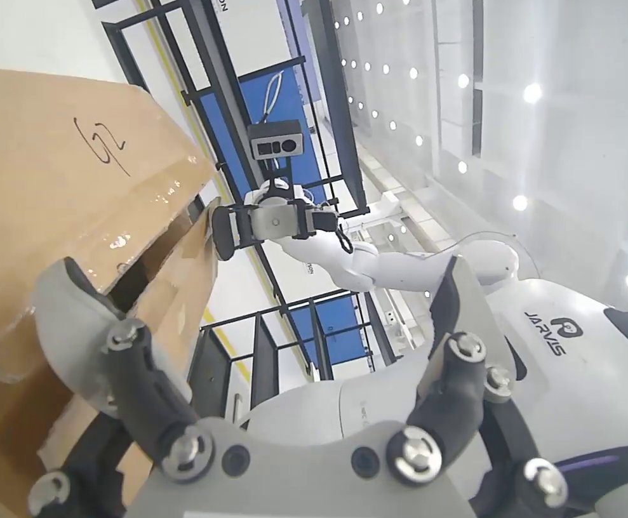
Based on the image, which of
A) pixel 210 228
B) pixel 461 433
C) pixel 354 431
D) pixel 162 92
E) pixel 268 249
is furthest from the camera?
pixel 268 249

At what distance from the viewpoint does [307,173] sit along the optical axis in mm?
3350

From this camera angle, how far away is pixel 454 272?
0.103 meters

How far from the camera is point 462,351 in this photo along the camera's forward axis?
77 mm

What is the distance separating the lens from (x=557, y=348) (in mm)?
368

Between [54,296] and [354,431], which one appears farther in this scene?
[354,431]

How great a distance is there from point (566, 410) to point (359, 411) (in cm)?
26.9

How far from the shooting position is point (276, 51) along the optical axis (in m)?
2.656

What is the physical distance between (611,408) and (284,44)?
320.2cm

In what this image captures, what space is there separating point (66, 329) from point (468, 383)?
10.0cm

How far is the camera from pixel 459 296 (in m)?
0.096

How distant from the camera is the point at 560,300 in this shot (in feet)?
1.405

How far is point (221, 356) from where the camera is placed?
2.032 meters

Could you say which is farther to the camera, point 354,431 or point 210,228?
point 354,431

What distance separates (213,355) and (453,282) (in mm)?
2057

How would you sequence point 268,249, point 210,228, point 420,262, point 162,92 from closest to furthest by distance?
point 210,228, point 420,262, point 162,92, point 268,249

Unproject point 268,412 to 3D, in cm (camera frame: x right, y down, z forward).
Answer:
(-8.4, 28.2, 55.8)

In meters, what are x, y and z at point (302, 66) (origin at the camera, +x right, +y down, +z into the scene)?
(-0.106, -1.817, 2.757)

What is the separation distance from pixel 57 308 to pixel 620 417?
486 mm

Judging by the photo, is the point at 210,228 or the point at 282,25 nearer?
the point at 210,228

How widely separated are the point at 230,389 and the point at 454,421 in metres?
2.246

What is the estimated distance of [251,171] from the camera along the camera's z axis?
3.259 feet

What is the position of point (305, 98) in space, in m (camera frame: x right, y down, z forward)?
(-0.083, -1.638, 3.007)
